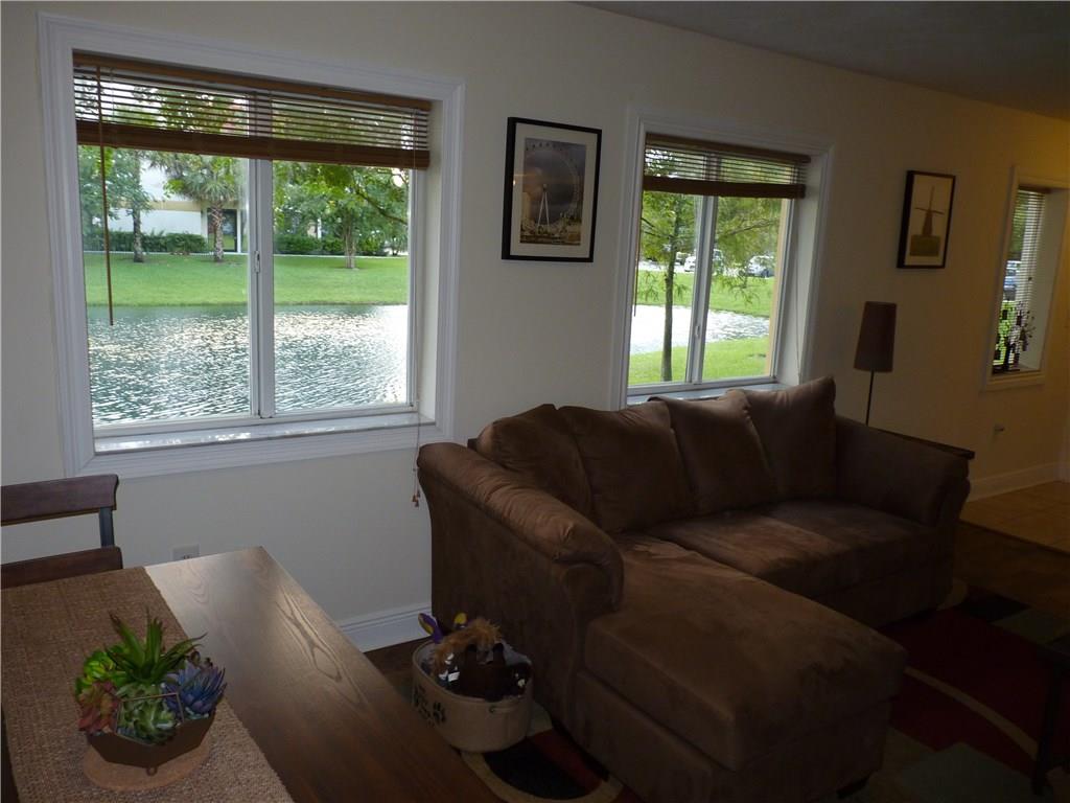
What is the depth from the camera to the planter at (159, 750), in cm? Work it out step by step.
Edges: (86, 739), (215, 718)
Real size parallel to the image plane ≈ 20.9 cm
Apparent size = √((215 - 86)² + (739 - 718)²) = 131 px
Focal length ≈ 830 px
Distance = focal length · real size / apparent size = 830 · 20.9 / 131 = 132.4 cm
